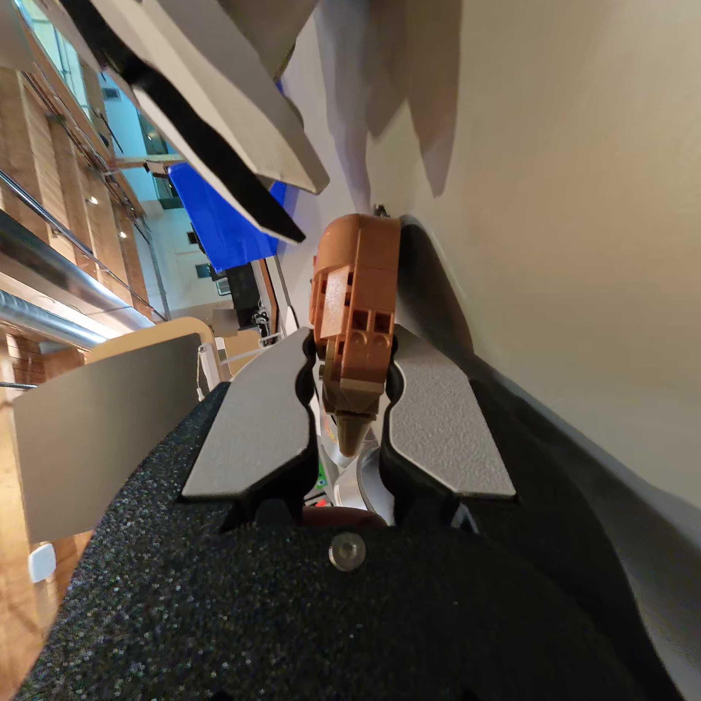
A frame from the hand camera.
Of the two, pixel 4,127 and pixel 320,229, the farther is pixel 4,127.
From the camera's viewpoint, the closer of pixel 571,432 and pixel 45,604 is pixel 571,432.
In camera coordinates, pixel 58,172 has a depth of 15.8ft.
